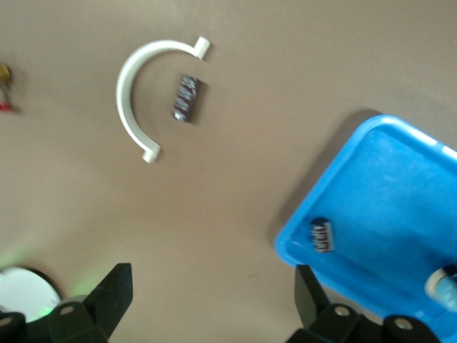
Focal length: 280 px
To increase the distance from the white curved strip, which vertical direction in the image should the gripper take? Down
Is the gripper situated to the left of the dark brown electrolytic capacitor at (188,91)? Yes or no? No
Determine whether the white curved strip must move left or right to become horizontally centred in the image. Right
